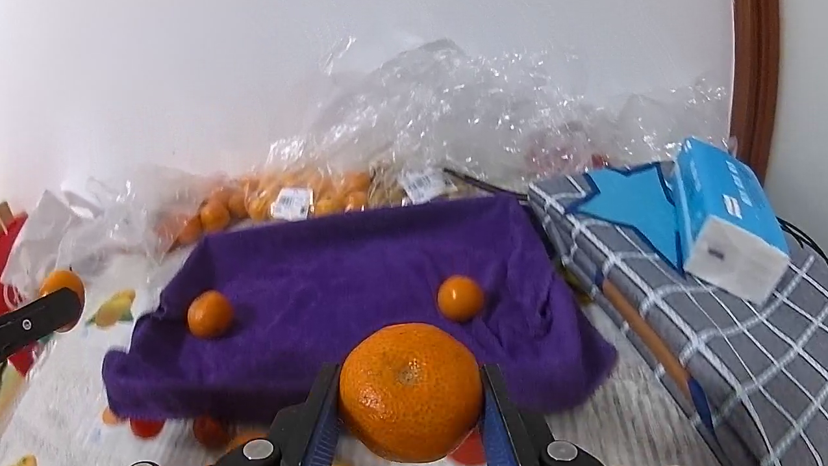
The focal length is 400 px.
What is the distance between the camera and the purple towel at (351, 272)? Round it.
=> around 36 centimetres
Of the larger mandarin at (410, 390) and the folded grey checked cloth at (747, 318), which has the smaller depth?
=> the larger mandarin
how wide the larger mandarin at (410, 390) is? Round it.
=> around 4 centimetres
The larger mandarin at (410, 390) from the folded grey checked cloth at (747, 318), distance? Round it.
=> around 28 centimetres
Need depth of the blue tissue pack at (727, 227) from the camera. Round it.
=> around 22 centimetres
